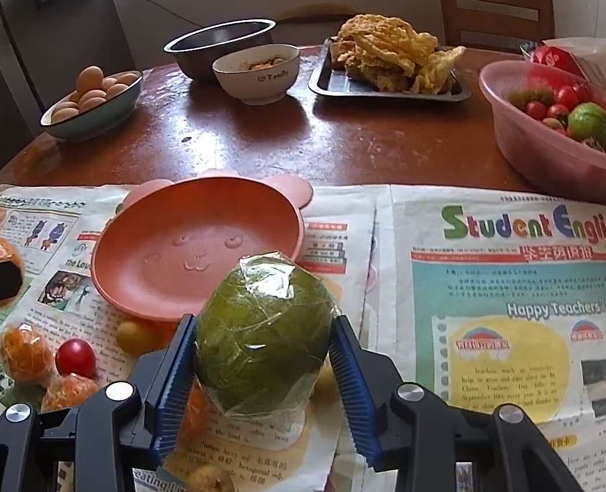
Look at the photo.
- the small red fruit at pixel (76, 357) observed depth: 0.178 m
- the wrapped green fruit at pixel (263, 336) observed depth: 0.094 m
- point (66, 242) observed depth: 0.286 m
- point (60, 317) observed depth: 0.225 m
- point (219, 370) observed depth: 0.093 m
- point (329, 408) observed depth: 0.174 m
